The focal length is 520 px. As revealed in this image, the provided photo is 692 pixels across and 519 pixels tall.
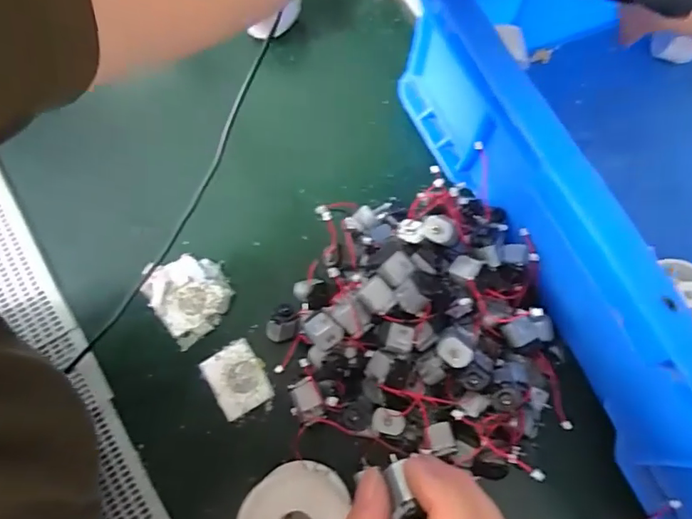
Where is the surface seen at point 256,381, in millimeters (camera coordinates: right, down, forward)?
(-63, 86, 363)

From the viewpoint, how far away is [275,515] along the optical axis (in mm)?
280

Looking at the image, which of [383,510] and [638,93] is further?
[638,93]

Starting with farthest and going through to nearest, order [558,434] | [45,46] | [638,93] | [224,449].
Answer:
1. [638,93]
2. [558,434]
3. [224,449]
4. [45,46]

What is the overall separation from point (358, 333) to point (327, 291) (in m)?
0.055

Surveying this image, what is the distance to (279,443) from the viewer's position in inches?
13.86

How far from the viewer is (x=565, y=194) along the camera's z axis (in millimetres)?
258

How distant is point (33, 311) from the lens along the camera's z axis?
1.209 ft

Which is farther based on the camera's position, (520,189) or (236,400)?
(236,400)

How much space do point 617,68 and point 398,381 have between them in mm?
335

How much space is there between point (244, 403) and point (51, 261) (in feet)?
0.589

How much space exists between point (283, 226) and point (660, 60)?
349 mm

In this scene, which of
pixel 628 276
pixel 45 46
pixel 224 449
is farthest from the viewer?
pixel 224 449

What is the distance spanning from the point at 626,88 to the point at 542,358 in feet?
0.836

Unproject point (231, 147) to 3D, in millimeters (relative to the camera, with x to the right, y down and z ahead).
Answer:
(-88, -86, 396)

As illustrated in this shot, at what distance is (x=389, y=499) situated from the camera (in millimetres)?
192

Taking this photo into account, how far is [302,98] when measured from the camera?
0.425 m

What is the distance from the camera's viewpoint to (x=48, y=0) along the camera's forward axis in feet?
0.569

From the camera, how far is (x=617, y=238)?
0.251m

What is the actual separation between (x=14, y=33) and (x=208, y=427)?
26.1 centimetres

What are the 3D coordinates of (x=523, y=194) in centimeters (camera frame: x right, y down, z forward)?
(11.0, -4.0, 32.0)

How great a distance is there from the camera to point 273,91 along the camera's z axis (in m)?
0.425

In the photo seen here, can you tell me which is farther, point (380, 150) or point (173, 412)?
point (380, 150)
